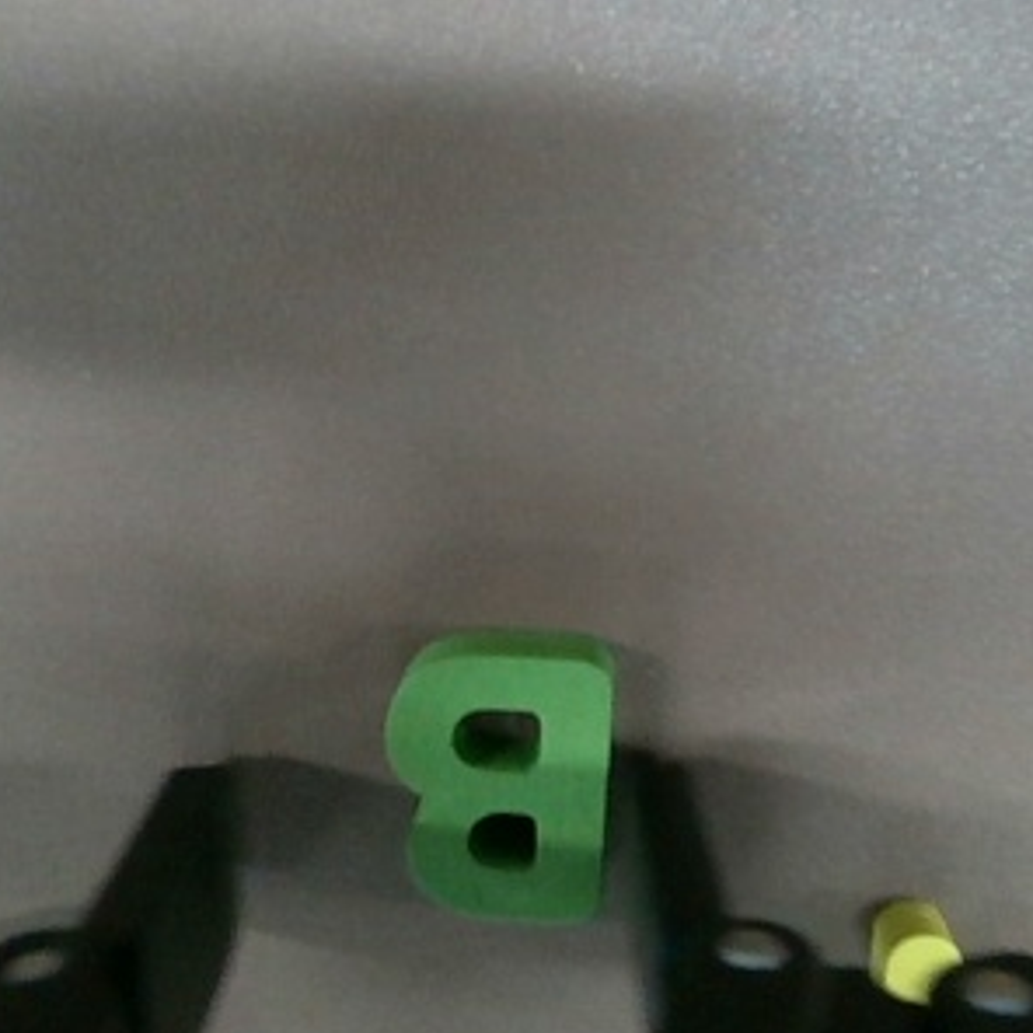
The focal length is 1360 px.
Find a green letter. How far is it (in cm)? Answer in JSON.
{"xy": [497, 724], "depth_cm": 15.3}
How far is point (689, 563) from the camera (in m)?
0.151
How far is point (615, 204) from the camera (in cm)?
14.7
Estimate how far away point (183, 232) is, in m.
0.149
